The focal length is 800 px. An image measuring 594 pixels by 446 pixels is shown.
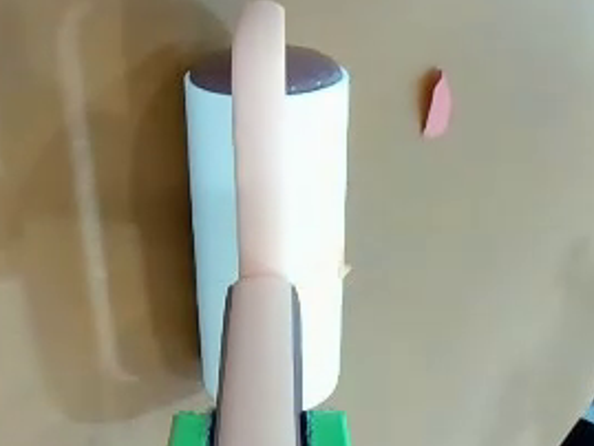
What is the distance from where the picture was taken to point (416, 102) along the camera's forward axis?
1.052 ft

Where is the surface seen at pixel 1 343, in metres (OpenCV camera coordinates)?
(-0.074, 0.030, 0.190)

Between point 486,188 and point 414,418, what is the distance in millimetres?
127

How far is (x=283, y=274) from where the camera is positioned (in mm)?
173

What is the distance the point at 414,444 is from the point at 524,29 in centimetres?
23.0

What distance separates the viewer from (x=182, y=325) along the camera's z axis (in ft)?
0.801

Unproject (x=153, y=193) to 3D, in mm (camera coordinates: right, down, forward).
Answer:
(-40, -8, 219)

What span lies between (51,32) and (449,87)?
0.674 ft

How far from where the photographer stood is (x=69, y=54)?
18.3 cm

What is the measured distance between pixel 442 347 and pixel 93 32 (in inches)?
11.32

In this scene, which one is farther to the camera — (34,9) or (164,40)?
(164,40)

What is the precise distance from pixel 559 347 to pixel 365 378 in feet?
1.153

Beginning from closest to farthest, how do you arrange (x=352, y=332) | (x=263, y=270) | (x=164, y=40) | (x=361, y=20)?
(x=263, y=270) → (x=164, y=40) → (x=361, y=20) → (x=352, y=332)

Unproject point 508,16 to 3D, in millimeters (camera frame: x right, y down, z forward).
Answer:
(104, -101, 374)

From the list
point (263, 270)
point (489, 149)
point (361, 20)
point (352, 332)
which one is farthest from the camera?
point (489, 149)

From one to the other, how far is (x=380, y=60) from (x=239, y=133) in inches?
5.53

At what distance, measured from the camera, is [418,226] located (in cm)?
35.0

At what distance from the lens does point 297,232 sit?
0.186m

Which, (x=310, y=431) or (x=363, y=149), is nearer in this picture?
(x=310, y=431)

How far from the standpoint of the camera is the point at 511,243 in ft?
1.517

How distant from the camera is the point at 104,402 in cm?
22.5

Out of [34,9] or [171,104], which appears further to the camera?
[171,104]

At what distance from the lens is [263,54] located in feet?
0.529
